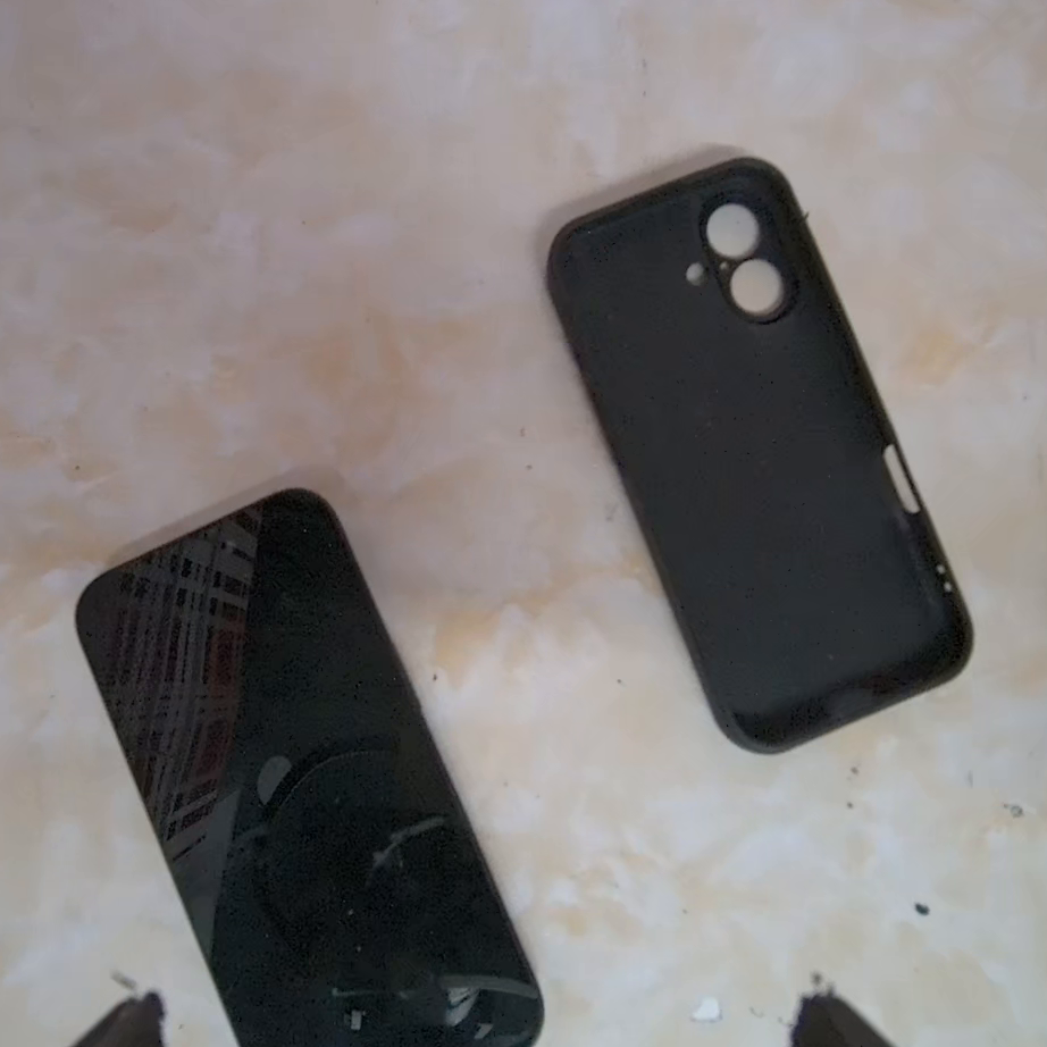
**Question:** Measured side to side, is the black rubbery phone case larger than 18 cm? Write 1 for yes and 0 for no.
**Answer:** 0

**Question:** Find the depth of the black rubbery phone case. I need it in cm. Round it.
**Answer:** 21 cm

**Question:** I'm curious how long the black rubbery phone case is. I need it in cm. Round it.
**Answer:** 15 cm

